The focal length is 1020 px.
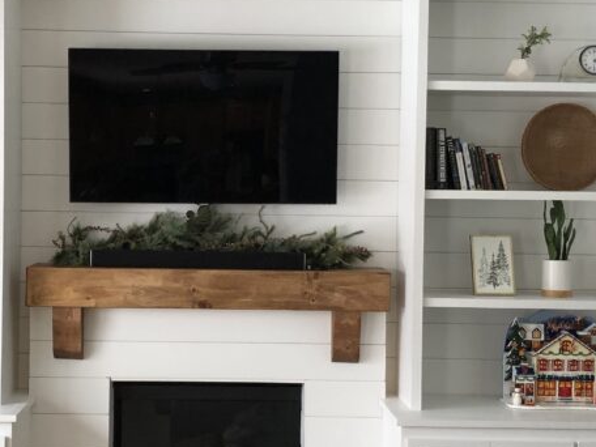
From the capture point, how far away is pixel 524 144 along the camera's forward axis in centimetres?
431

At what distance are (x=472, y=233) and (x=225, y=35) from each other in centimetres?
135

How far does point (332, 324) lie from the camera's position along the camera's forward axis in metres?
4.23

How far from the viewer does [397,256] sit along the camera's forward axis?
172 inches

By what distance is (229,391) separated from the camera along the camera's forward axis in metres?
4.36

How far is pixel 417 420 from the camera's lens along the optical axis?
393cm

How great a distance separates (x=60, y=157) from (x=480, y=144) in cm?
179

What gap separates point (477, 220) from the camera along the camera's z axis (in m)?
4.43

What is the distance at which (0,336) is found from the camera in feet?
13.1

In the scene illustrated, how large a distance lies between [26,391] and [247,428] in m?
0.97

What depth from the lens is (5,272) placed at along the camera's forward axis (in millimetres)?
4012

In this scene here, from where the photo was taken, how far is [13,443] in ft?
12.6

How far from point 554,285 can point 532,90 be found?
0.79 meters

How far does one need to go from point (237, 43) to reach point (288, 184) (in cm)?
64

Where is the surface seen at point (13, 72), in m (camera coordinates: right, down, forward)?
(-1.16, -0.61, 4.09)

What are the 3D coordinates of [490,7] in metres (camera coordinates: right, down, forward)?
(0.82, -0.92, 4.40)

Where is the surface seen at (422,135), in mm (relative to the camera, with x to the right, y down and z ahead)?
(490, -347, 4061)

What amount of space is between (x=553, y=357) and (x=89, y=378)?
1918 mm
